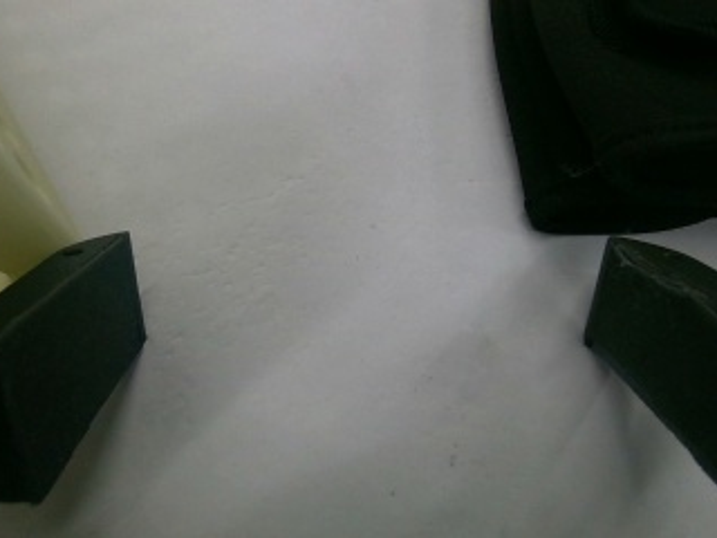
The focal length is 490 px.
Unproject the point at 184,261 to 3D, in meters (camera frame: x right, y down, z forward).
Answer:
(-0.037, -0.002, 0.101)

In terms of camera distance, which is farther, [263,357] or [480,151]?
[480,151]

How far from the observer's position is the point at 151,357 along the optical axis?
0.305 feet

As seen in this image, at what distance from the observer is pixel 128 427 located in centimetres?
8.7

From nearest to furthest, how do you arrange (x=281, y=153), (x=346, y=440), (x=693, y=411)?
(x=693, y=411)
(x=346, y=440)
(x=281, y=153)

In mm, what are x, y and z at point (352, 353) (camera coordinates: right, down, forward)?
(-1, 17, 96)

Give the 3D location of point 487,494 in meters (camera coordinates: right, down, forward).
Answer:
(0.023, 0.040, 0.088)

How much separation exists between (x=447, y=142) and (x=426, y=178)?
1.2 cm

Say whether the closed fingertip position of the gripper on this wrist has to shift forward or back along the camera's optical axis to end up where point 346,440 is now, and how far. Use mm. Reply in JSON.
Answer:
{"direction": "back", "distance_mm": 23}

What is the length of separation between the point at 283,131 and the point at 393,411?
0.229 feet

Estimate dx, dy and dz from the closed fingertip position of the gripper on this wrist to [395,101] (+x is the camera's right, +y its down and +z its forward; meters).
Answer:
(0.005, -0.044, 0.011)

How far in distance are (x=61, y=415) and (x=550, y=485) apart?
81 mm

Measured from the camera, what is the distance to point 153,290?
0.323 feet

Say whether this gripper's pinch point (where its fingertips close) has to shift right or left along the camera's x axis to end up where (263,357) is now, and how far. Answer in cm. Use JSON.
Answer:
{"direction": "left", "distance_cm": 2.3}

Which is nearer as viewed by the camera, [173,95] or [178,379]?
[178,379]

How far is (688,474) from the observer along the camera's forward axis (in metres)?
0.090

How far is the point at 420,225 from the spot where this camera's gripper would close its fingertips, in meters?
0.015

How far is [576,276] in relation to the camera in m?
0.107

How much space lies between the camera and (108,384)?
0.247 feet

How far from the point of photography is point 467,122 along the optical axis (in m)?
0.122

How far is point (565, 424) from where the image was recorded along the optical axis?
0.308ft

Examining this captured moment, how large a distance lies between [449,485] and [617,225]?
0.062 metres

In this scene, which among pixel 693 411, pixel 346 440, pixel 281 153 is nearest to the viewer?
pixel 693 411

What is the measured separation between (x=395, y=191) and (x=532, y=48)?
44 mm

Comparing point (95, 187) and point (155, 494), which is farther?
point (95, 187)

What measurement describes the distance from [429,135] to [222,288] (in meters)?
0.061

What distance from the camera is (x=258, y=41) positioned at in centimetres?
12.8
